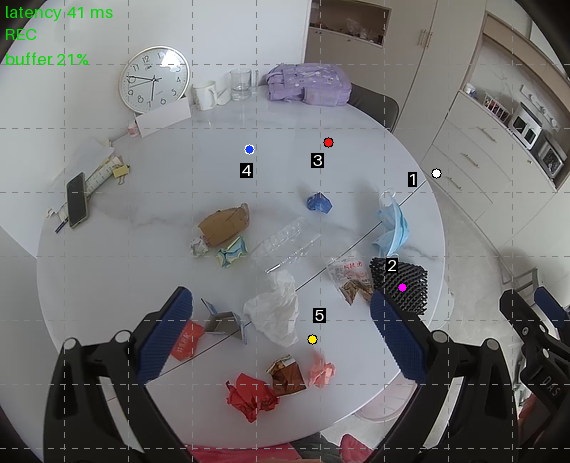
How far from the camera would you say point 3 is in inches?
24

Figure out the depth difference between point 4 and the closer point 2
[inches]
8

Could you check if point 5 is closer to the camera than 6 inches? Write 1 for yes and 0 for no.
0

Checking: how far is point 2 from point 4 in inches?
19

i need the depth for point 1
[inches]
64

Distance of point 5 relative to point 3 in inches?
21

